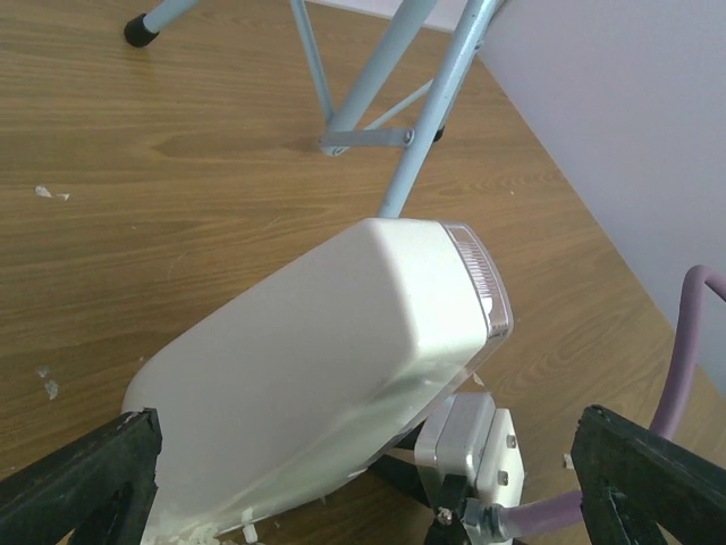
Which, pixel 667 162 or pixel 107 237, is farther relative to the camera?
pixel 667 162

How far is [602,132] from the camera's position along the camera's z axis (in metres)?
0.659

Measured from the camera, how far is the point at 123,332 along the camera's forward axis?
0.839 ft

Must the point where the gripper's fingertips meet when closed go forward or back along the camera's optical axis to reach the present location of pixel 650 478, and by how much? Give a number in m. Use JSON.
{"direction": "back", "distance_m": 0.026}

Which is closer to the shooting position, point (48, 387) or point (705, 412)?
point (48, 387)

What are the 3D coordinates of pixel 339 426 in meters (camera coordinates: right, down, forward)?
(-0.006, 0.042, 0.124)

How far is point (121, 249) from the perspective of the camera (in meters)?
0.279

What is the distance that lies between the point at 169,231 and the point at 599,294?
0.489 m

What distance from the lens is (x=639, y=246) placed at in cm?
65.4

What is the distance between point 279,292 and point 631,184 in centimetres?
67.8

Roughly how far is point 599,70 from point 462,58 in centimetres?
54.6

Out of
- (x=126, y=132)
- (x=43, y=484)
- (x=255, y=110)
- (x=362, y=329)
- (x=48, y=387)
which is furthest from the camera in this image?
(x=255, y=110)

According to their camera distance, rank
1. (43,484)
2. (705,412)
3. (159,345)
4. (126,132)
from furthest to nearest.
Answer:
1. (705,412)
2. (126,132)
3. (159,345)
4. (43,484)

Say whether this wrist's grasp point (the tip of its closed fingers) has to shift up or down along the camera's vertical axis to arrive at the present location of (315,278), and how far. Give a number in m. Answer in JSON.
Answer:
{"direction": "up", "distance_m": 0.034}

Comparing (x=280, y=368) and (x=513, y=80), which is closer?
(x=280, y=368)

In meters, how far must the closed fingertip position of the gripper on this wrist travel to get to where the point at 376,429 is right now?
0.051

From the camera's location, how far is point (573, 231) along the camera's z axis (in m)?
0.589

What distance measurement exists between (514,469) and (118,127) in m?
0.335

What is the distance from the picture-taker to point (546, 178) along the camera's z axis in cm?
62.8

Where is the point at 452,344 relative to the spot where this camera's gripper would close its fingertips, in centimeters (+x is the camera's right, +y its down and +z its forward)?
(2.1, -1.8, 1.0)

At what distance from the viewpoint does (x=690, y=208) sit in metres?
0.599

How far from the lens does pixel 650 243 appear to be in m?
0.643

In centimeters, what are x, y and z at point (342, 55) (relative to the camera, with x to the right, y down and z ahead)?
(-2.3, -26.1, 52.0)

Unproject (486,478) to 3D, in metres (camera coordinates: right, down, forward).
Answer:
(0.045, 0.073, 0.160)

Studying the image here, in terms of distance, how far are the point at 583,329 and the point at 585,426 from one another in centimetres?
44.6

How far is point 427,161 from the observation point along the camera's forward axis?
497mm

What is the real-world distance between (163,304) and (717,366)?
711 millimetres
